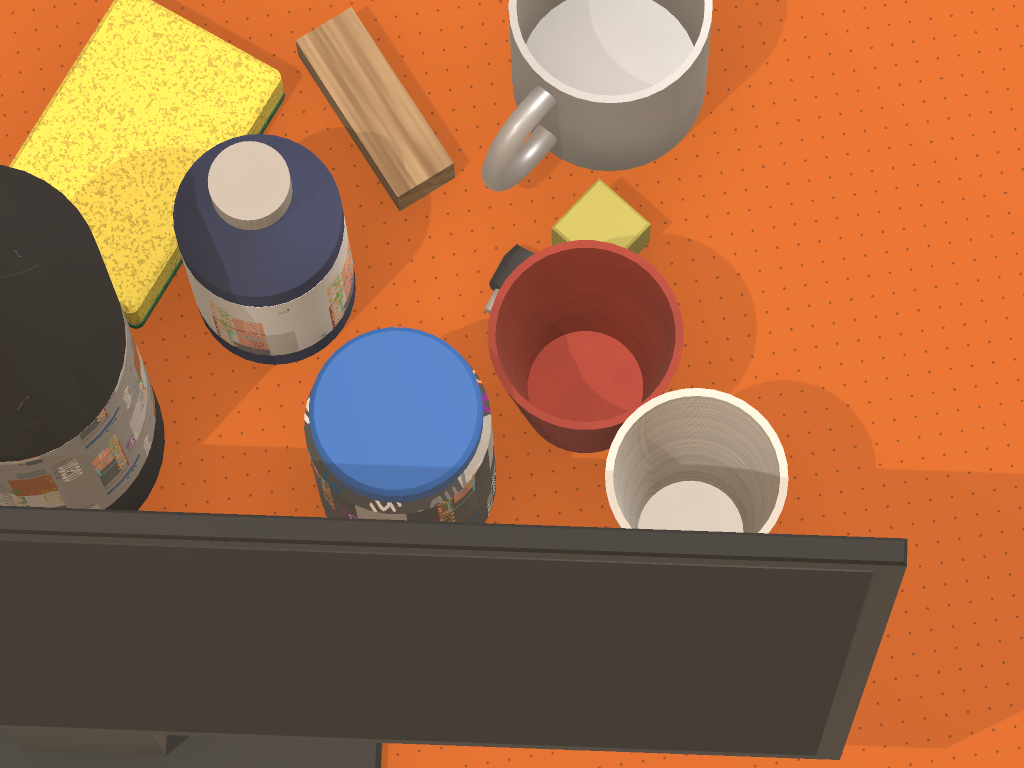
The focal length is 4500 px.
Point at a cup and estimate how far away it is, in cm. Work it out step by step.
Position in the image: (697, 466)
Edge pixels: (608, 456), (786, 462)
Size in the image = √((786 - 608)² + (462 - 456)²) = 178 px
Actual size ≈ 6.6 cm
Depth = focal length × actual size / size in the image = 4500 × 6.6 / 178 = 166.9 cm
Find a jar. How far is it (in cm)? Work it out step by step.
Position in the image: (401, 431)
Edge pixels: (304, 425), (491, 425)
Size in the image = 491 - 304 = 187 px
Actual size ≈ 7.0 cm
Depth = focal length × actual size / size in the image = 4500 × 7.0 / 187 = 168.4 cm
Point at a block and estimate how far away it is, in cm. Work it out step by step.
Position in the image: (375, 109)
Edge pixels: (320, 25), (430, 192)
Size in the image = √((430 - 320)² + (192 - 25)²) = 200 px
Actual size ≈ 8.0 cm
Depth = focal length × actual size / size in the image = 4500 × 8.0 / 200 = 180.0 cm
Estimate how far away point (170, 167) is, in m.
1.764
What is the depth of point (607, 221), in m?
1.756
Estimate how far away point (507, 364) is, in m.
1.710
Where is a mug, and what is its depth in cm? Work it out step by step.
Position in the image: (600, 65)
Edge pixels: (514, 96), (703, 96)
Size in the image = 703 - 514 = 189 px
Actual size ≈ 7.4 cm
Depth = focal length × actual size / size in the image = 4500 × 7.4 / 189 = 176.2 cm
